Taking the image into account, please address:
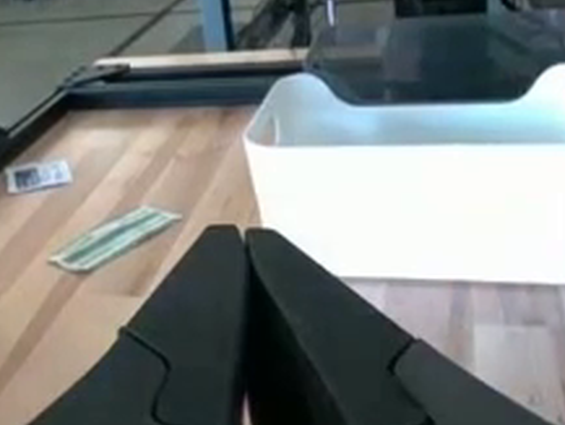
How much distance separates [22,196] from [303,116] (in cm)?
22.8

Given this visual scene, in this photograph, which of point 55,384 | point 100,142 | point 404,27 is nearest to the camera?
point 55,384

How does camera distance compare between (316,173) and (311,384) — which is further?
(316,173)

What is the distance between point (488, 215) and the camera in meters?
0.43

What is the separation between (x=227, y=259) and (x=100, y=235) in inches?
18.64

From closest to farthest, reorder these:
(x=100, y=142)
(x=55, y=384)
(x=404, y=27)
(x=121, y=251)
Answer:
(x=55, y=384) → (x=121, y=251) → (x=404, y=27) → (x=100, y=142)

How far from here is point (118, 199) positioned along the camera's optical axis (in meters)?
0.60

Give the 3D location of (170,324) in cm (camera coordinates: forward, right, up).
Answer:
(7.7, -1.0, -1.0)

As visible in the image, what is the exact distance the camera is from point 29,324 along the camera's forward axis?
46.3 centimetres

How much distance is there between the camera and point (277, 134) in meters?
0.53

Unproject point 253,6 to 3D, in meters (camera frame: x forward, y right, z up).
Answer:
(2.185, -0.079, 0.541)

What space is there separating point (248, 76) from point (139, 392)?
751 mm

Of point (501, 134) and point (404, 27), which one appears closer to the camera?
point (501, 134)

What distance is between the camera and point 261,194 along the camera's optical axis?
0.45 meters

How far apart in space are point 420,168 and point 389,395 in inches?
14.47

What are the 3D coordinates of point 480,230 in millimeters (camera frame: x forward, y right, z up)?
(441, 97, -8)

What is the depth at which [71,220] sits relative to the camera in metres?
0.58

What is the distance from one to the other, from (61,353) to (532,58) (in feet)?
1.15

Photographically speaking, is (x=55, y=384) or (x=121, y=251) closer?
(x=55, y=384)

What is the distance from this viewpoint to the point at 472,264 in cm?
45.2

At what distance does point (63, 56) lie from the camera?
11.312ft

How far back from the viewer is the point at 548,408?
37.5 centimetres

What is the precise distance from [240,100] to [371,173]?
1.162 ft
